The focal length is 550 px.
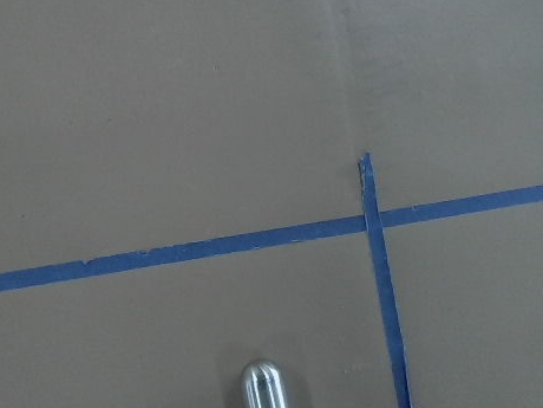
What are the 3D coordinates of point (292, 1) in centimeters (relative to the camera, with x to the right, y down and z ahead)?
(1.3, -12.2, 33.1)

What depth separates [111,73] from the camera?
315 millimetres

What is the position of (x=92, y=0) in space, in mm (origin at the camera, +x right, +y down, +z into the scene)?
(-103, -117, 317)

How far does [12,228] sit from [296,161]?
163 mm

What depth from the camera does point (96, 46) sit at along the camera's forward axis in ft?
1.03

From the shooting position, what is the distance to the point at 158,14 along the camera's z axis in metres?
0.32

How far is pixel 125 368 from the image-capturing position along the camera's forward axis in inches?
11.96

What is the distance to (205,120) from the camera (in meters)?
0.32

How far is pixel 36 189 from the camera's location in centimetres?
30.5

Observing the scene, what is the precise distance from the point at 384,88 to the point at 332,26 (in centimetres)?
4.9

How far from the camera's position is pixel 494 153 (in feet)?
1.11

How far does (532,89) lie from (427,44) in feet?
0.24

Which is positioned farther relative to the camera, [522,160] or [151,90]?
[522,160]

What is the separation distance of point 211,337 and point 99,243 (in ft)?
0.27

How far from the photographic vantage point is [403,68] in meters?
0.34

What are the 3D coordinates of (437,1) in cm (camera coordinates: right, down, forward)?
(10.4, -12.7, 34.2)

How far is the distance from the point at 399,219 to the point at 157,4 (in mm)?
191

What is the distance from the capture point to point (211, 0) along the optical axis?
325 millimetres

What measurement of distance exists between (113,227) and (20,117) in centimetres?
8.0

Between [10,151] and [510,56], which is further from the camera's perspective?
[510,56]

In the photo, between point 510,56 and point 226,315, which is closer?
point 226,315
